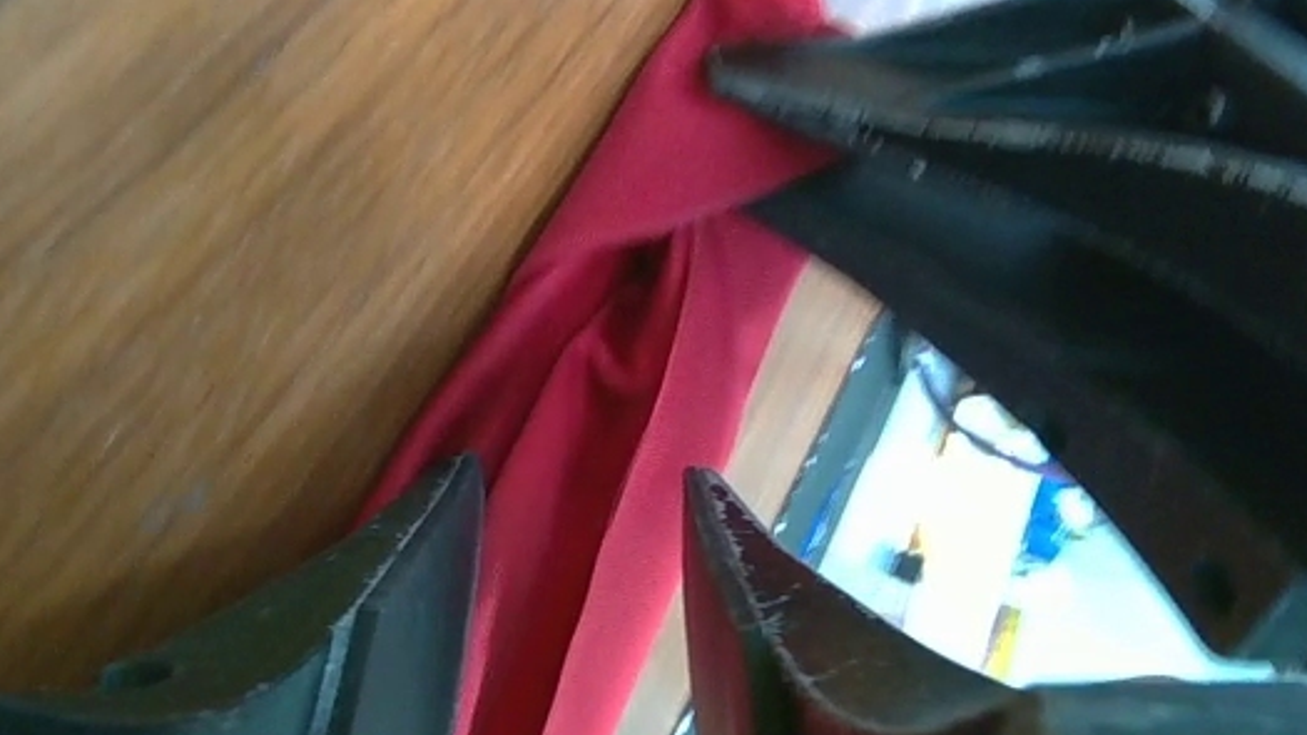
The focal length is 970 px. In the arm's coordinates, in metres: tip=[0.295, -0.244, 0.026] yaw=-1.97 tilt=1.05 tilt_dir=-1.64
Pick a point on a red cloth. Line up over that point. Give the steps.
Red cloth: at (608, 374)
Where the gripper would land: (507, 454)
Error right in the image ≈ 0.024 m
Error up in the image ≈ 0.002 m
Image right, in the arm's axes = (cos(yaw), sin(yaw)) = (cos(-1.97), sin(-1.97)) = (-0.389, -0.921)
Image up, in the arm's axes = (-sin(yaw), cos(yaw)) = (0.921, -0.389)
Move = error right * image right + error up * image up = 0.024 * (-0.389, -0.921) + 0.002 * (0.921, -0.389) = (-0.007, -0.023) m
Target = tip + move = (0.295, -0.244) + (-0.007, -0.023) = (0.288, -0.267) m
Distance to move = sqrt((-0.007)^2 + (-0.023)^2) = 0.024 m
Lined up before the move (within 0.02 m)? 0.024 >= 0.02, so no
